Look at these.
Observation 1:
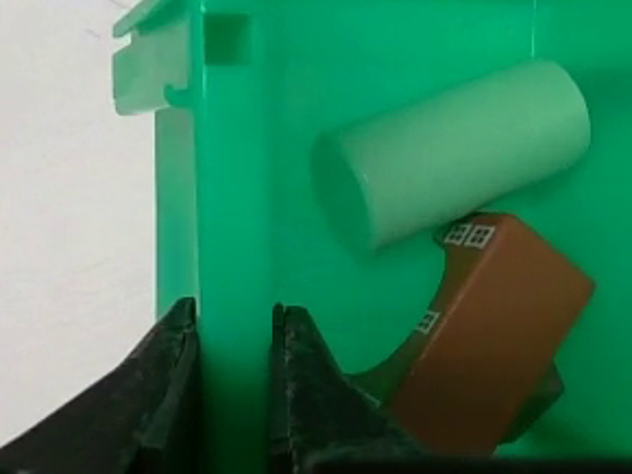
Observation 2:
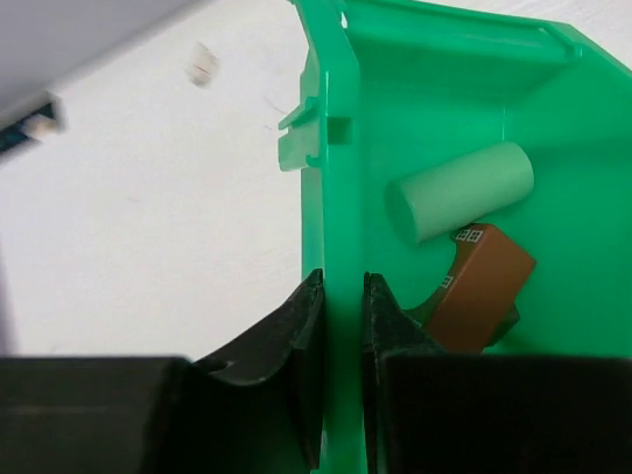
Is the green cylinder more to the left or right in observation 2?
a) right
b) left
a
